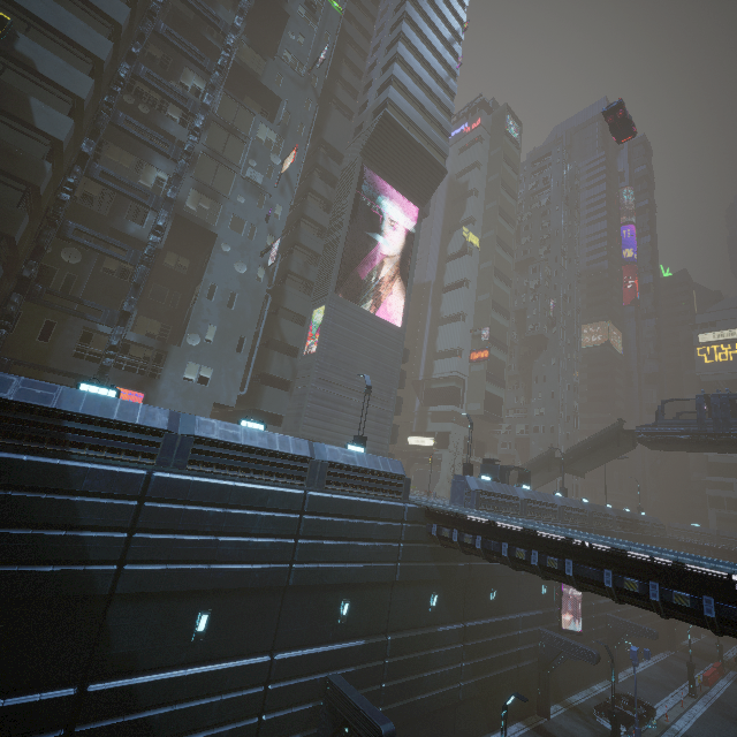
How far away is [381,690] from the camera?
55.5 feet

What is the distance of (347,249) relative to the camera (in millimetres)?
57156

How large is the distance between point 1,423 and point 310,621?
12.9 meters

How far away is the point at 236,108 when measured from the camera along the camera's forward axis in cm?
2962

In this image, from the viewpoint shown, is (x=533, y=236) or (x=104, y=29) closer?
(x=104, y=29)

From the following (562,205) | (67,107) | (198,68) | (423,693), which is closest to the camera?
(423,693)

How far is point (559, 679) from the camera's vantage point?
88.0 ft

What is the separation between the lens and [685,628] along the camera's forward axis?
47.5m

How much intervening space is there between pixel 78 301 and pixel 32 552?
583 inches

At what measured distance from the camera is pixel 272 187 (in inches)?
1211

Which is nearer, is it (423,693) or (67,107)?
(423,693)

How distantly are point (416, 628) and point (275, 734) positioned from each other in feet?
26.4

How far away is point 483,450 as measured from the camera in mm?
57062

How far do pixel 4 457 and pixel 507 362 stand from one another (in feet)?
192

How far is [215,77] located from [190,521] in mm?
29789

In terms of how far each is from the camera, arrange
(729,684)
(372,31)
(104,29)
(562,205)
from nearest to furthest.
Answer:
1. (104,29)
2. (729,684)
3. (372,31)
4. (562,205)

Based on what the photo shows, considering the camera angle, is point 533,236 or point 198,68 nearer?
point 198,68

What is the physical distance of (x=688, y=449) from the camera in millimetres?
34125

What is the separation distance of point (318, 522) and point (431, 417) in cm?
4240

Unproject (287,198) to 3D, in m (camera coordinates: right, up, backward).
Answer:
(-6.95, 14.55, -31.56)

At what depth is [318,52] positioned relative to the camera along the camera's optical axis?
35750mm

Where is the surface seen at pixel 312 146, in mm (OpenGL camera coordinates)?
(-5755, 22841, -37969)

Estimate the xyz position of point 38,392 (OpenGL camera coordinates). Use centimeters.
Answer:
(-1004, -72, -1121)
